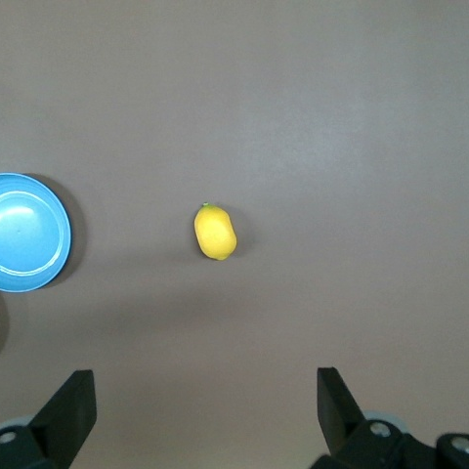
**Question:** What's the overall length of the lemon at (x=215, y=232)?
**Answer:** 0.093m

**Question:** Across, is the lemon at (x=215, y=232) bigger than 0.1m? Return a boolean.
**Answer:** False

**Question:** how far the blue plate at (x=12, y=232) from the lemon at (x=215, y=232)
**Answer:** 0.350m

